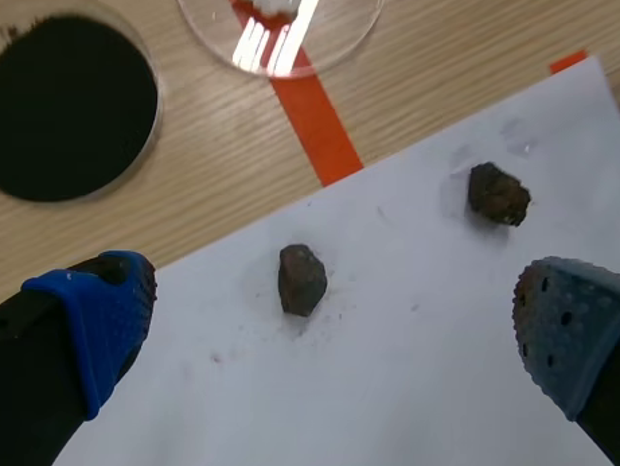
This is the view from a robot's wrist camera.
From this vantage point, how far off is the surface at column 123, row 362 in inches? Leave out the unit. 4.3
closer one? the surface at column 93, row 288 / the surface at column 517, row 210 surface at column 93, row 288
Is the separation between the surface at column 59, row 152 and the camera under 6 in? no
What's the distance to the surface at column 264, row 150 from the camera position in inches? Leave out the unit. 9.1
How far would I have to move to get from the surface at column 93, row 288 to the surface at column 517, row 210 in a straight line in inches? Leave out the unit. 7.0
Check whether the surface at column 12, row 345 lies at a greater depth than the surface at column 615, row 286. no
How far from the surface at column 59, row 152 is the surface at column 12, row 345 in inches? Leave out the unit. 6.4
